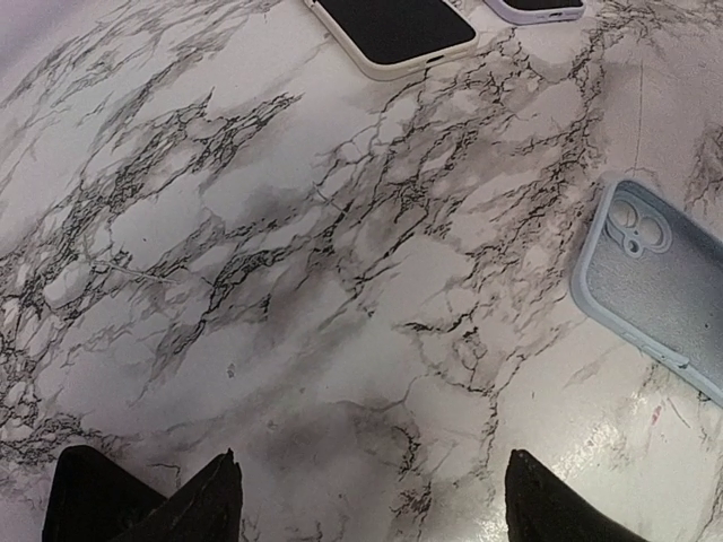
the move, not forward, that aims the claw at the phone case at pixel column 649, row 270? 13.5 cm to the right, then 2.8 cm up.
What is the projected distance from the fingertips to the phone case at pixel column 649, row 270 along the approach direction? Roughly 7.7 cm.
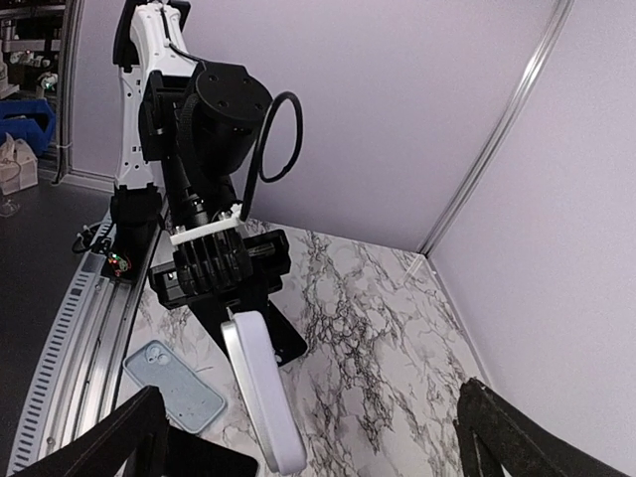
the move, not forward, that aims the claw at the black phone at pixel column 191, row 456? 15.2 cm to the left, then 32.3 cm down.
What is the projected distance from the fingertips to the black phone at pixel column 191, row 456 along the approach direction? Roughly 13.8 cm.
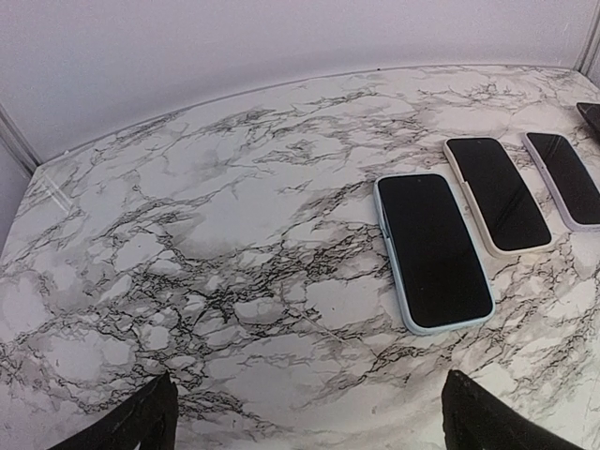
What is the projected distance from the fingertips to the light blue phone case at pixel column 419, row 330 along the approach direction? Roughly 9.8 cm.
